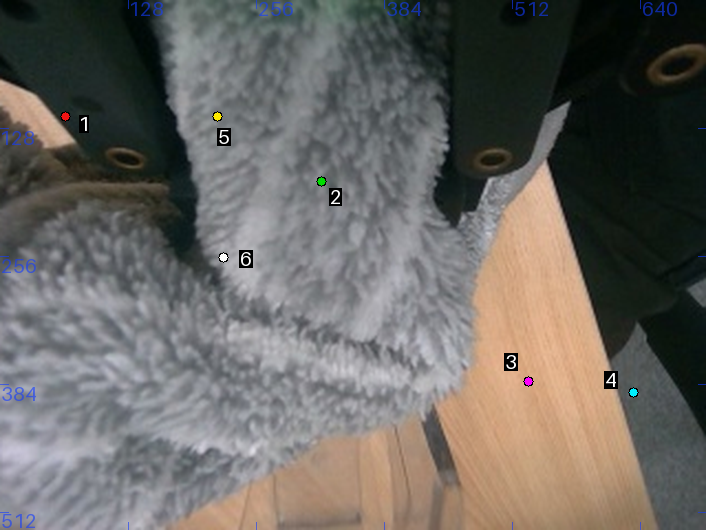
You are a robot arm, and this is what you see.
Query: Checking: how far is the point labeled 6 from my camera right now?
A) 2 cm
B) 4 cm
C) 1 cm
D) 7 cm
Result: D) 7 cm
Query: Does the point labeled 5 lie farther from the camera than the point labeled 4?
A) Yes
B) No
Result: B) No
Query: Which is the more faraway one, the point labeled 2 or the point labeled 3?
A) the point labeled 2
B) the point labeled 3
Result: B) the point labeled 3
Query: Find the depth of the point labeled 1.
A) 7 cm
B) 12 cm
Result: A) 7 cm
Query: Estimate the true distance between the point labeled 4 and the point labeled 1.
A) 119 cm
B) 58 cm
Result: A) 119 cm
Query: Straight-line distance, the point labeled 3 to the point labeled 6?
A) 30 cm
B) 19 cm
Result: B) 19 cm
